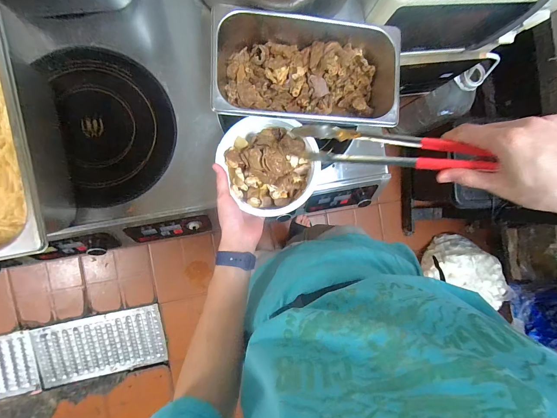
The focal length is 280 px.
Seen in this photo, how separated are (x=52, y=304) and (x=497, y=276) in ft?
7.00

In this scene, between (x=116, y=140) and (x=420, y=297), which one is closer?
(x=420, y=297)

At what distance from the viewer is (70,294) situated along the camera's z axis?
1359 mm

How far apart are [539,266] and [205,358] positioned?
166.7 cm

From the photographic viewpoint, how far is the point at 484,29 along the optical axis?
0.67 m

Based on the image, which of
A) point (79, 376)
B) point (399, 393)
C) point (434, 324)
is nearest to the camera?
point (399, 393)

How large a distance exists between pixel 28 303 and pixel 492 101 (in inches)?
100.09

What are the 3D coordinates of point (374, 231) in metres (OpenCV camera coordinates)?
(0.522, 0.119, 1.484)

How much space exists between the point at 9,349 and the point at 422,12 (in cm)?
218.1

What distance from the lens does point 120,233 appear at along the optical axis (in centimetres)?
52.9

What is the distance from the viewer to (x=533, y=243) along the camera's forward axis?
133.5cm

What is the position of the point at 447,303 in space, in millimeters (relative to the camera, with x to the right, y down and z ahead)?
(164, 91, 264)

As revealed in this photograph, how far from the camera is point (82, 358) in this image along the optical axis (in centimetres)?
140.1

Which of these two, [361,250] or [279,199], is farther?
[279,199]

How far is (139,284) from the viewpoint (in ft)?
4.56

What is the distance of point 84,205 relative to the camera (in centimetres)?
50.1

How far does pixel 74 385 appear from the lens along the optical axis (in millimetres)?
1408

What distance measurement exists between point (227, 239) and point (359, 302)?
21.4 centimetres

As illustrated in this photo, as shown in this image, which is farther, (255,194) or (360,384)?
(255,194)

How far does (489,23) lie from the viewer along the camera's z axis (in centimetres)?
65.3

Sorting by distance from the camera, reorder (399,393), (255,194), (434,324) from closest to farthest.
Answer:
(399,393)
(434,324)
(255,194)

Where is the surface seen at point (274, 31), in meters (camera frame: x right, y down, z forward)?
(-0.007, -0.322, 0.504)

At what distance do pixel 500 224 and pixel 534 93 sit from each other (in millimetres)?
625
